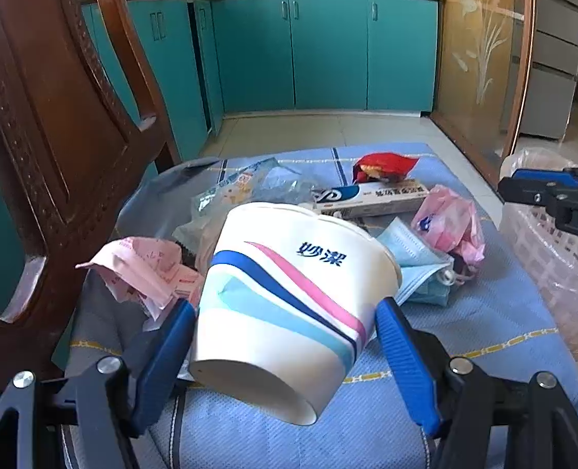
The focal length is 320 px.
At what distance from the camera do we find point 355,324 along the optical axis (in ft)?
0.359

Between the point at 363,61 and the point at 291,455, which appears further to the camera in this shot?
the point at 363,61

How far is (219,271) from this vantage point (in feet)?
0.386

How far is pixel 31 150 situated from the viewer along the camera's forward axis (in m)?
0.166

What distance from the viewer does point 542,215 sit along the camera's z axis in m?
0.233

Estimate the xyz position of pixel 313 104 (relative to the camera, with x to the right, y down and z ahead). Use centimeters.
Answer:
(14.3, -76.0, 175.0)

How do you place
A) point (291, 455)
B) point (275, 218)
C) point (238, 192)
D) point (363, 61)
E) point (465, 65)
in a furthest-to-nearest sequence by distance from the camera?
1. point (363, 61)
2. point (465, 65)
3. point (238, 192)
4. point (291, 455)
5. point (275, 218)

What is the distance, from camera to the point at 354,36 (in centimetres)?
146.9

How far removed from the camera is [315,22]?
56.39 inches

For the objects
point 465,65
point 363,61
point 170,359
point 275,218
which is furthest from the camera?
point 363,61

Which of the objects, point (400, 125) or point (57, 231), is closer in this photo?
point (57, 231)

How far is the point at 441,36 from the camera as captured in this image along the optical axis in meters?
1.414

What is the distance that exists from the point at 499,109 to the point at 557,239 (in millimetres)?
1146

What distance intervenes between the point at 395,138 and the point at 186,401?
5.249 feet

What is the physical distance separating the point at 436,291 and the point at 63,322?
0.916 ft

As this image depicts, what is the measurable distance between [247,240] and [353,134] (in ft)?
5.162

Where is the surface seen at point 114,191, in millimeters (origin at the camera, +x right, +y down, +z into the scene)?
(-168, -40, 271)

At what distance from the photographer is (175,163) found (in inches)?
17.24

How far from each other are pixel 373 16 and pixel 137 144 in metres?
1.640

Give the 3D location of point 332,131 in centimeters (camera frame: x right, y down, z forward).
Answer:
(22.9, -54.2, 160.3)

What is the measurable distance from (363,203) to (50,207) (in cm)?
28.4

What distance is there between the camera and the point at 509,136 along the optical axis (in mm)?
977

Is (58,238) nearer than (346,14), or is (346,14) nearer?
(58,238)
